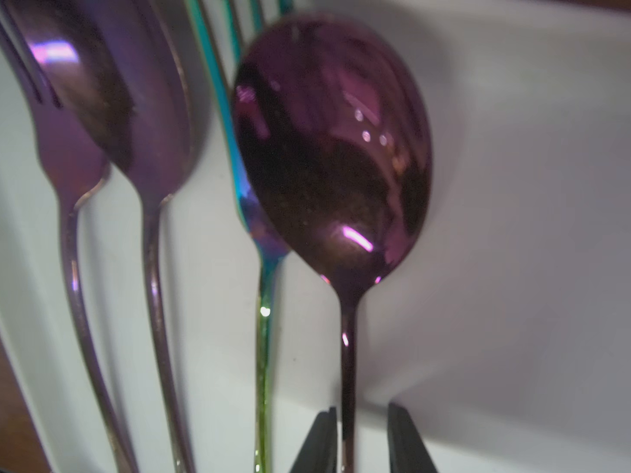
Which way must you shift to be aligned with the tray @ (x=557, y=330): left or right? Right.
